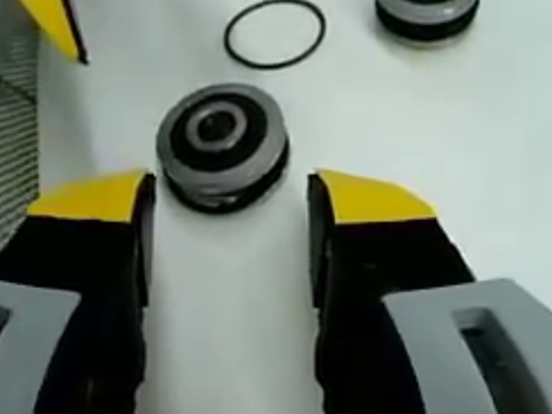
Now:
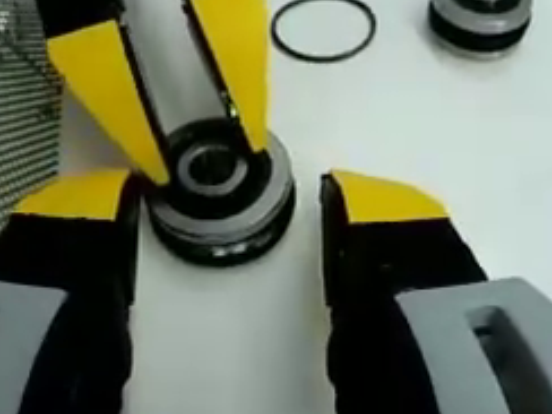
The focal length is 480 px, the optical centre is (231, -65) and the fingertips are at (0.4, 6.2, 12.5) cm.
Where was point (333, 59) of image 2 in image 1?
[287, 64]
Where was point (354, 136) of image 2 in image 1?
[315, 136]
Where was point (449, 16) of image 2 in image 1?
[394, 11]
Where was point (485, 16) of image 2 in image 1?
[430, 7]
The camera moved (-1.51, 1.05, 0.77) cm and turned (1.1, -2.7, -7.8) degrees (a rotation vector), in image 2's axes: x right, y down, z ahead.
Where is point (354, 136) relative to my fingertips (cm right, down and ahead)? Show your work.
Match in image 1: (315, 136)
Lens distortion: too large to triangulate
Depth ≈ 14.0 cm
Right of the camera ≈ 3.9 cm
Down from the camera ≈ 6.4 cm
From the fingertips = (right, down, depth) - fingertips = (3.9, 6.4, 14.0) - (0.4, 6.2, 12.5) = (3.5, 0.2, 1.5) cm
Is that point where the fingertips would close? maybe
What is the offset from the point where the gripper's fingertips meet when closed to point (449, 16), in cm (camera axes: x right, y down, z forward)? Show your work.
Match in image 1: (394, 11)
Lens distortion: too large to triangulate
Depth ≈ 16.1 cm
Right of the camera ≈ 7.9 cm
Down from the camera ≈ 3.0 cm
From the fingertips = (right, down, depth) - fingertips = (7.9, 3.0, 16.1) - (0.4, 6.2, 12.5) = (7.5, -3.2, 3.6) cm
Is that point where the fingertips would close? no
